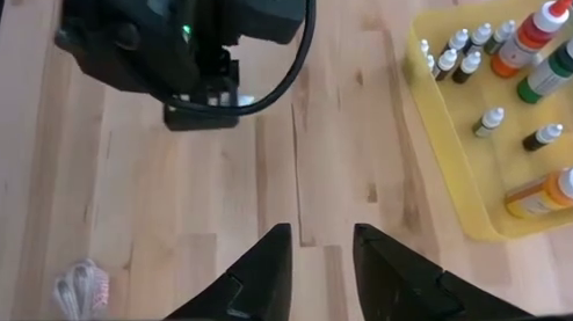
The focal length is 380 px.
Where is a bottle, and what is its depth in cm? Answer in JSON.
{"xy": [544, 21], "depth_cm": 37.6}
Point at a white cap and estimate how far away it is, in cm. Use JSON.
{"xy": [447, 61], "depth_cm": 42.5}
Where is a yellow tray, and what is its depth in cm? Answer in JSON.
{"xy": [487, 165], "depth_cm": 42.8}
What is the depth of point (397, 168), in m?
0.426
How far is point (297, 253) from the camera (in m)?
0.397
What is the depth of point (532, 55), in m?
0.416
